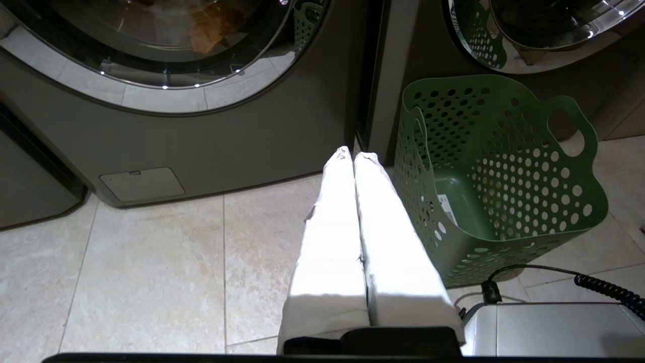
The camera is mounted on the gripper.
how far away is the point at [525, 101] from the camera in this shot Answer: Approximately 673 millimeters.
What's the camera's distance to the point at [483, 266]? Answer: Approximately 598 millimeters.
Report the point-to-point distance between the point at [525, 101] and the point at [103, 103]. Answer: Approximately 821 millimeters.
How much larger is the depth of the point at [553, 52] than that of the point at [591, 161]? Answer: Approximately 142 millimeters.
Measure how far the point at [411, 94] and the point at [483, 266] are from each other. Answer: Approximately 372 millimeters.
